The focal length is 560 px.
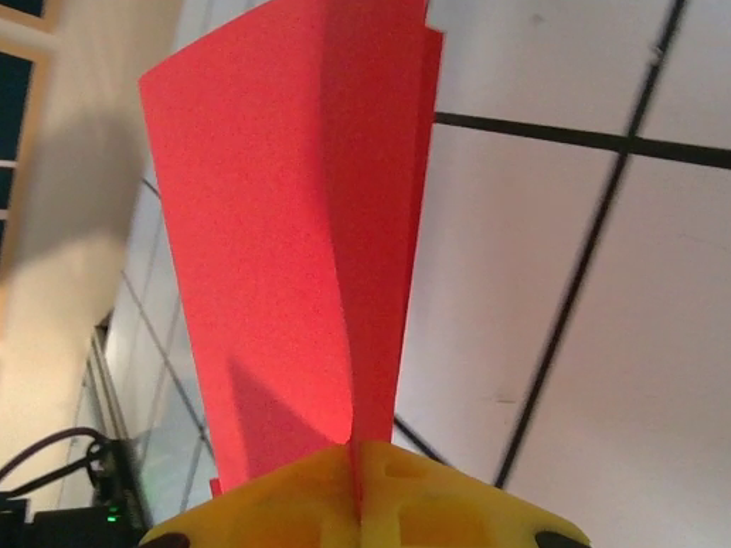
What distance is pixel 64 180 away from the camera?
0.593m

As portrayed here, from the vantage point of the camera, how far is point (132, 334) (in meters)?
0.507

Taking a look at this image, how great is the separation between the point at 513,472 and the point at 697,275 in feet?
0.220

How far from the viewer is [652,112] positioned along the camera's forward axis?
0.130 meters

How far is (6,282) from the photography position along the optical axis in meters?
0.596

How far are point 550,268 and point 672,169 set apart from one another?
0.037m

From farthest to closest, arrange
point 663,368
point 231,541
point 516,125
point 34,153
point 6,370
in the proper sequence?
point 6,370
point 34,153
point 516,125
point 663,368
point 231,541

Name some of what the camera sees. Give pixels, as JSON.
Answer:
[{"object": "paper plane", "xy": [298, 190]}]

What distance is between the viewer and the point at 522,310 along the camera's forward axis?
15.2 cm

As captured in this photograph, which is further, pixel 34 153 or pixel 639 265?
pixel 34 153

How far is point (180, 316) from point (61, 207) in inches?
12.04

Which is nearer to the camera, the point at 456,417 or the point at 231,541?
the point at 231,541

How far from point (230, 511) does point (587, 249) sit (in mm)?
106

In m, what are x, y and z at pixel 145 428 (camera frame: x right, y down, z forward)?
(-0.173, 0.121, 0.432)

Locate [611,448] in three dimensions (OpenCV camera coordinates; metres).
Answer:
(0.055, 0.039, 0.128)

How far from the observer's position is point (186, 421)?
35.8 centimetres

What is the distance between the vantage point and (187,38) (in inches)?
19.10

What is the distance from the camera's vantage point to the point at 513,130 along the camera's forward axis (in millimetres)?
163
